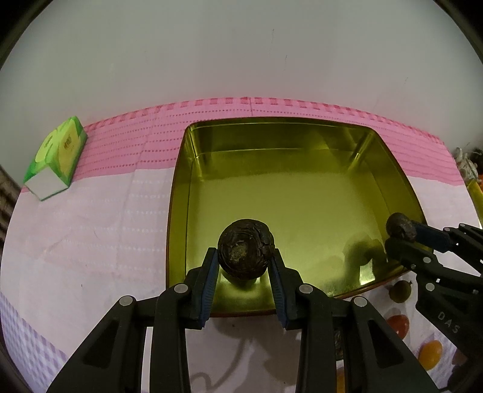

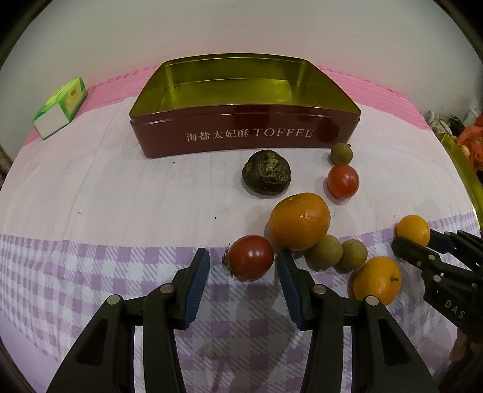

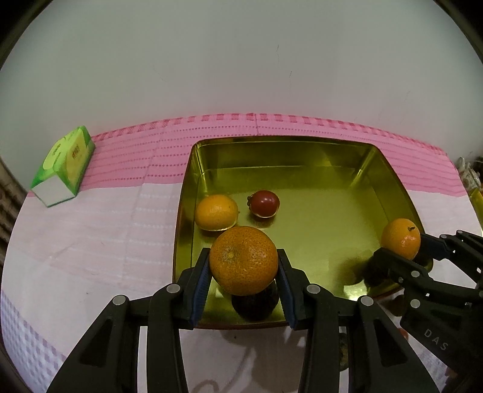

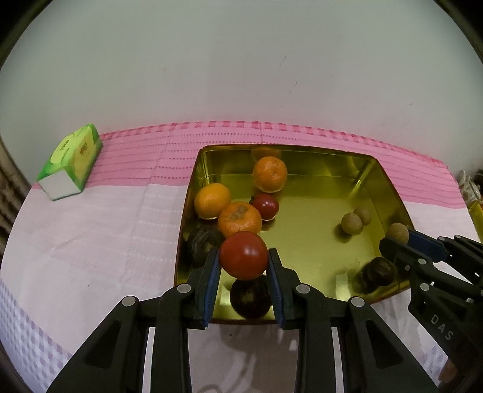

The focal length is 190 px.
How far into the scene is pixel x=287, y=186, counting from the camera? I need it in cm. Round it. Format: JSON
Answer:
{"result_cm": 23}
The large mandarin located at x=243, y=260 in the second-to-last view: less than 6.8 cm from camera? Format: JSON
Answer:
{"result": false}
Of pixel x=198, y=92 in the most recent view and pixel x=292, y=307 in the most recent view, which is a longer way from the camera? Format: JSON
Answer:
{"result": "pixel x=198, y=92 in the most recent view"}
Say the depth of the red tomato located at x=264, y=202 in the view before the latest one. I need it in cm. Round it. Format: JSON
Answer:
{"result_cm": 18}
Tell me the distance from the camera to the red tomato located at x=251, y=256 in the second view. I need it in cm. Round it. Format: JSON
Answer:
{"result_cm": 11}
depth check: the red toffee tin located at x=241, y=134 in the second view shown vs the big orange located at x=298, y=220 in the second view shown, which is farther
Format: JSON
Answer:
{"result": "red toffee tin"}
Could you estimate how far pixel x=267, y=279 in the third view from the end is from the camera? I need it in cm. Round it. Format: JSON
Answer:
{"result_cm": 12}
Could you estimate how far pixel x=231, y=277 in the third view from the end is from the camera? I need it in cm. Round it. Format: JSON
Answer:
{"result_cm": 12}
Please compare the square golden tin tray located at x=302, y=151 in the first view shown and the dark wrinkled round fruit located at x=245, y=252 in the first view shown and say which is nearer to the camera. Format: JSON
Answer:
{"result": "dark wrinkled round fruit"}
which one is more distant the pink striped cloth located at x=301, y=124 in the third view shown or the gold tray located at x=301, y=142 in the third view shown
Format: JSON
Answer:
{"result": "pink striped cloth"}
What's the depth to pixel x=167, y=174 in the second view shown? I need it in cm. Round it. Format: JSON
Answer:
{"result_cm": 16}
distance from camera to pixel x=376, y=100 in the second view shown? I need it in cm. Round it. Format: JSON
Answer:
{"result_cm": 29}
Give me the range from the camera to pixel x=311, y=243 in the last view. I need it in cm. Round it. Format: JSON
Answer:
{"result_cm": 19}
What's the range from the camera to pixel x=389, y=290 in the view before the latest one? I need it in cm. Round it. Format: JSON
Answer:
{"result_cm": 14}
